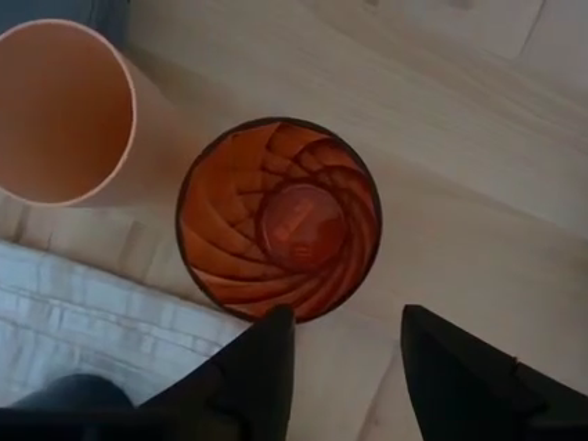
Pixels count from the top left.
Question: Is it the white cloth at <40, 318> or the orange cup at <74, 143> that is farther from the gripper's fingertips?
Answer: The white cloth.

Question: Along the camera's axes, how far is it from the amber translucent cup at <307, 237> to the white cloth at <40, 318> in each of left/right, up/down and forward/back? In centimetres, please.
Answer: Left 21.5 cm / down 6.3 cm / forward 5.6 cm.

